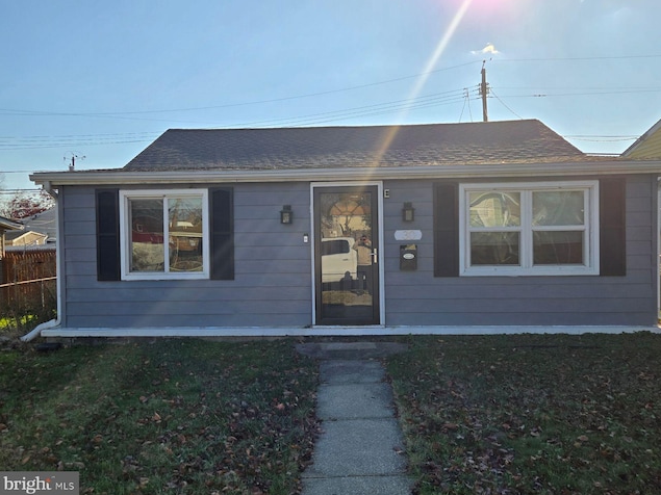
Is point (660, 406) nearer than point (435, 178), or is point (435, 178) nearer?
point (660, 406)

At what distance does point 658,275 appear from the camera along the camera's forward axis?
6.33 m

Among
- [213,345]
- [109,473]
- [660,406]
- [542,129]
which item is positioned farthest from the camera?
[542,129]

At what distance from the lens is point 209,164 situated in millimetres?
7192

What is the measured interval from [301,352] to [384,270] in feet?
5.26

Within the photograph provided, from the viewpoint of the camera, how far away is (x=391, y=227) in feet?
21.3

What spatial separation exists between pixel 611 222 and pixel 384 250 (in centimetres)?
302

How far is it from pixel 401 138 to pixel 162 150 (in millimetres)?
4360

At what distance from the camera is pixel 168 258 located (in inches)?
263

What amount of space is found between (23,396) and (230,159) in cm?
452

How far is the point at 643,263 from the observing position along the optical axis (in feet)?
20.8

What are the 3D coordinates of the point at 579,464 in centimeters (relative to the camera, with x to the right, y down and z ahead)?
(160, 140, 305)

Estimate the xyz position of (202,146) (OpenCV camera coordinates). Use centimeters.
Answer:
(-243, -193, 903)

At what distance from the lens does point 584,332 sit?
6.31 metres

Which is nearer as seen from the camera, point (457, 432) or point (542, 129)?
point (457, 432)

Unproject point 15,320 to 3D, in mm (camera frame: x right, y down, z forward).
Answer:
(-5209, 1212, 7859)

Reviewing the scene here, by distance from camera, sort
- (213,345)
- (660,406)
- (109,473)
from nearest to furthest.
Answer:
(109,473) → (660,406) → (213,345)

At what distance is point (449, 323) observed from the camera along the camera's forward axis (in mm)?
6539

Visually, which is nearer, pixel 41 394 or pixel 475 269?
pixel 41 394

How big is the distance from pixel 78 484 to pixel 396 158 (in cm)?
571

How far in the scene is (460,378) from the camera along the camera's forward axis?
471cm

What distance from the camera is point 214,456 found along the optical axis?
3240 millimetres

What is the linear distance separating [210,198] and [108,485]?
13.9ft
